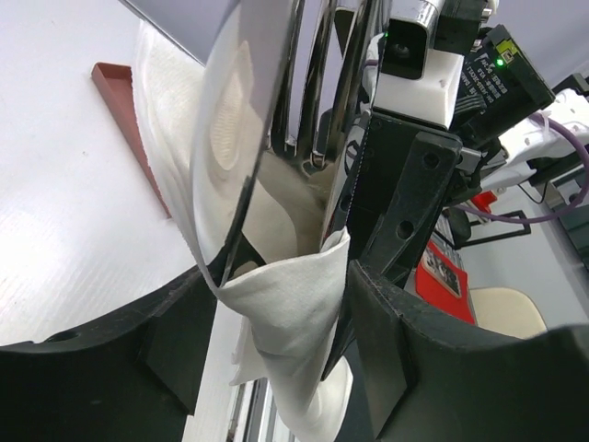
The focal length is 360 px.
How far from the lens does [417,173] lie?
167mm

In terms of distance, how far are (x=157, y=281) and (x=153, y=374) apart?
29.5 cm

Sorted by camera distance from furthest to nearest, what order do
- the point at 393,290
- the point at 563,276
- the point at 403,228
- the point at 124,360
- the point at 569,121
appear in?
1. the point at 563,276
2. the point at 569,121
3. the point at 403,228
4. the point at 393,290
5. the point at 124,360

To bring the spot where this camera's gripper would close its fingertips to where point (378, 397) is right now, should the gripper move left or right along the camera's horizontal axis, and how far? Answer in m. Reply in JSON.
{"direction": "right", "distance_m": 0.029}

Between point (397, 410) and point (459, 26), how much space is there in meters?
0.144

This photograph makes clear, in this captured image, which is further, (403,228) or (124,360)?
(403,228)

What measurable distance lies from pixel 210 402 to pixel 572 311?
8.145 feet

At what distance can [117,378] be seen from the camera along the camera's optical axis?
2.69 inches

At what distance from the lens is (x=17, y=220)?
297 mm

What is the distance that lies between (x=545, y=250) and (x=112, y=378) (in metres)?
2.874

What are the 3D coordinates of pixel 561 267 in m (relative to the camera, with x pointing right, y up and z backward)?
(1.682, -0.262, -2.263)

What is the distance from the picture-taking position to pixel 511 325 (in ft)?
4.416

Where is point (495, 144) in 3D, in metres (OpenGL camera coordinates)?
(0.157, 0.065, -0.283)

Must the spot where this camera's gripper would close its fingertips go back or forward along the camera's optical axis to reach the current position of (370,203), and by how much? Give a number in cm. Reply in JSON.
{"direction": "forward", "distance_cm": 4.4}

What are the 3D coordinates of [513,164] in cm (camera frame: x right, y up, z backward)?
(21.9, 6.3, -36.2)

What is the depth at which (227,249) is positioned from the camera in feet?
0.330

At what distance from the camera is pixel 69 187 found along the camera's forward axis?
34.2 cm

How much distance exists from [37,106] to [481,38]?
39.9 cm

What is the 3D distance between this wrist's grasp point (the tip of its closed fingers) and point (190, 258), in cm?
27.5

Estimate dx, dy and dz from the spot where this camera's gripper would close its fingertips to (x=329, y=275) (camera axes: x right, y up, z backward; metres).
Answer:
(0.016, 0.001, 0.037)

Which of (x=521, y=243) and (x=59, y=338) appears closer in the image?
(x=59, y=338)

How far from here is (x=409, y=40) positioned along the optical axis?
0.485 ft

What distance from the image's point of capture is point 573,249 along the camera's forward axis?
2252mm

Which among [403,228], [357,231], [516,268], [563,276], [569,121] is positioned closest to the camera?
[403,228]

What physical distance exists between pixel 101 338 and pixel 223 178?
4.7cm

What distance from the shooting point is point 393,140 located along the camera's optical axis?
175mm

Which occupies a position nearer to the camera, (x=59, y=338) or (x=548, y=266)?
(x=59, y=338)
